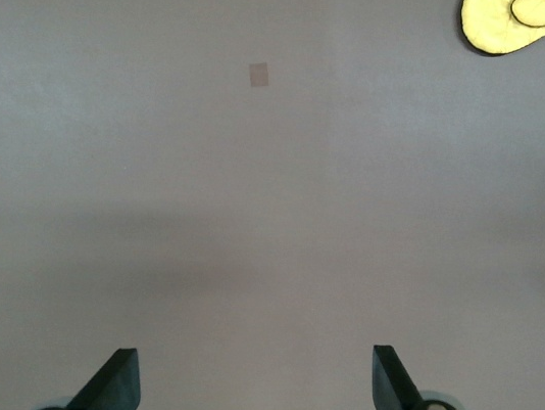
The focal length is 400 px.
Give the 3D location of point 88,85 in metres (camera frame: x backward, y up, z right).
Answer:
(-0.530, 0.159, -0.245)

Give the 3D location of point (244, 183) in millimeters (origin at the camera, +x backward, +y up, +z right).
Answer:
(-539, 29, -38)

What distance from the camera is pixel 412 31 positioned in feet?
1.655

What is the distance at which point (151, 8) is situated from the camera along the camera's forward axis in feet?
1.683

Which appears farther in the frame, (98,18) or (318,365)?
(318,365)

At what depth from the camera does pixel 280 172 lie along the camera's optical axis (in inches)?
21.09

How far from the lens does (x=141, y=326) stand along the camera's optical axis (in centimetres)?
57.6

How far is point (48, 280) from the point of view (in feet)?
1.874

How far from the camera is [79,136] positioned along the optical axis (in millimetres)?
540

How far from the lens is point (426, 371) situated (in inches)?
22.45

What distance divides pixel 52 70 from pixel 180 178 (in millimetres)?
220

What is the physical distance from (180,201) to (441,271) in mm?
377

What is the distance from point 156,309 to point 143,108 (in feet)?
0.921

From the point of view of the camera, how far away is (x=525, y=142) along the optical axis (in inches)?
20.44

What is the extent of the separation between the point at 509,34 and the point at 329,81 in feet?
0.763

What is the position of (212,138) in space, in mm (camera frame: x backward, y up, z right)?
(-533, 89, -80)

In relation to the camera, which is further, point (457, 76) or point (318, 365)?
point (318, 365)

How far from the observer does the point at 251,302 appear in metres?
0.564

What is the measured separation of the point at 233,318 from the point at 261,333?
0.047 metres

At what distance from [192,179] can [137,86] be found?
14.2cm

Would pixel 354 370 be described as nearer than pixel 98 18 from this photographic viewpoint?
No
